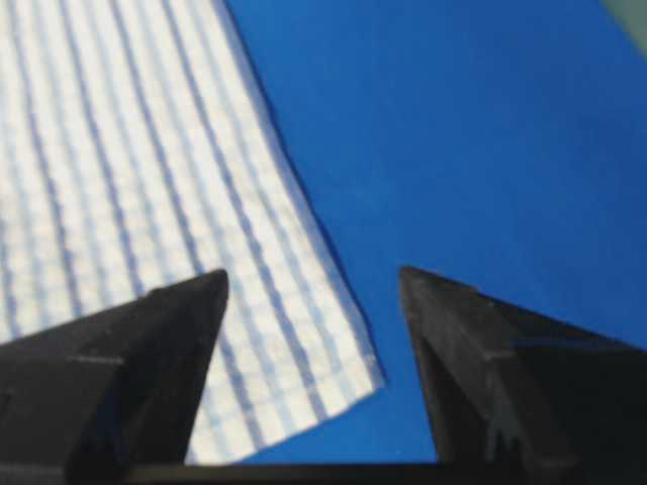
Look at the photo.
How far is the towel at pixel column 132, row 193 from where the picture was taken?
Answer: 31.1 centimeters
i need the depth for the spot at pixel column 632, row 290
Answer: 28.8 centimeters
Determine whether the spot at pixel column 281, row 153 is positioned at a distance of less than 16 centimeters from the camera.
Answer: no
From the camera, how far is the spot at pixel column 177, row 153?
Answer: 32.1 centimeters
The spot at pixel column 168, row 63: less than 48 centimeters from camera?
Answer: yes
